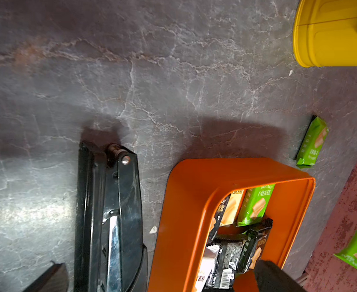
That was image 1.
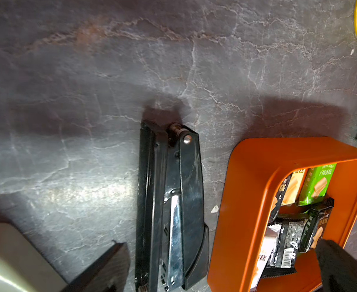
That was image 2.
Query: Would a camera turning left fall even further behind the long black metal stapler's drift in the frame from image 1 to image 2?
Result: yes
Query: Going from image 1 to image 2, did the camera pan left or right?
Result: left
